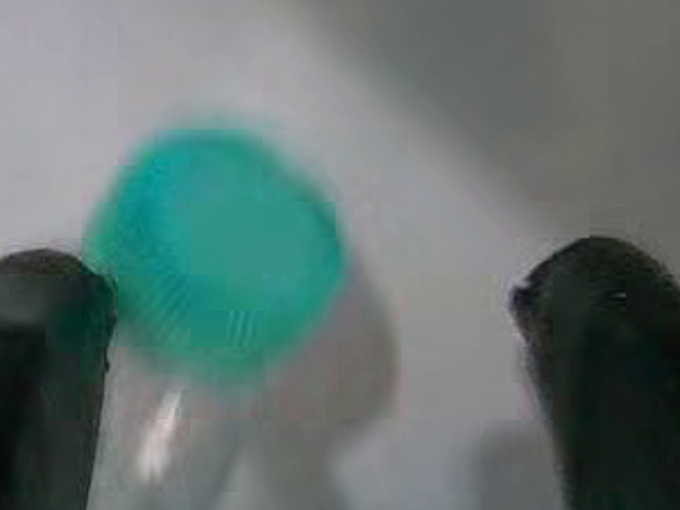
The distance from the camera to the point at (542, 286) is 10.0 cm.
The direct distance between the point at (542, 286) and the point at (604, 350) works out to 1.7 cm.
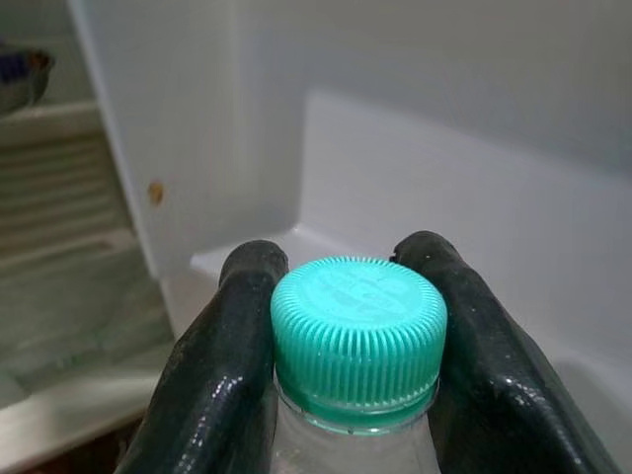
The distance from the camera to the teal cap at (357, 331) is 6.1 cm.
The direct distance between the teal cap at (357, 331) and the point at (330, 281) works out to 1.5 cm.
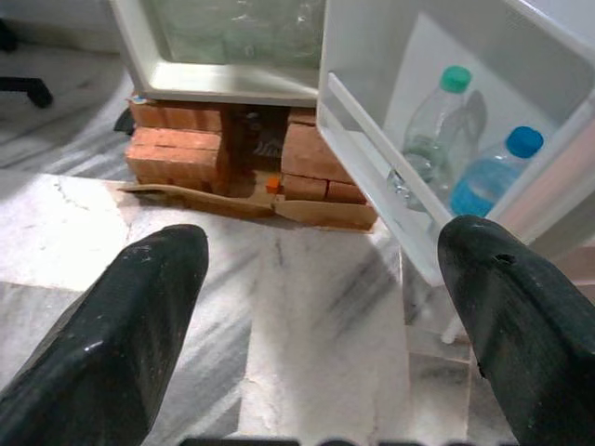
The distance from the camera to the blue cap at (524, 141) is 33.0 cm.
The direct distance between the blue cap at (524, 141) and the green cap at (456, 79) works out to 10.2 cm.
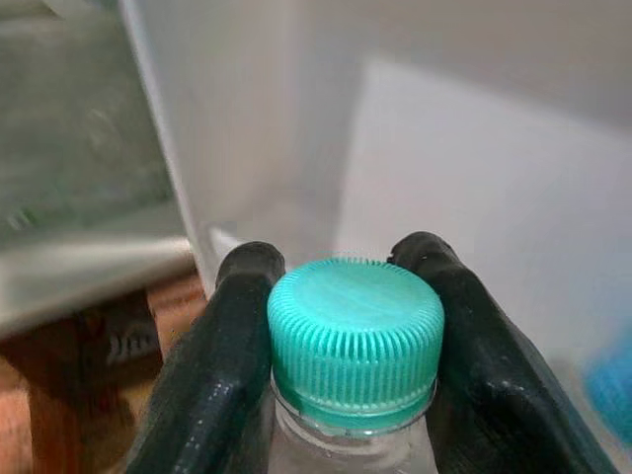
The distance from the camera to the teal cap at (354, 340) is 6.0 cm.
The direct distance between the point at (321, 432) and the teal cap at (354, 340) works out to 1.9 cm.
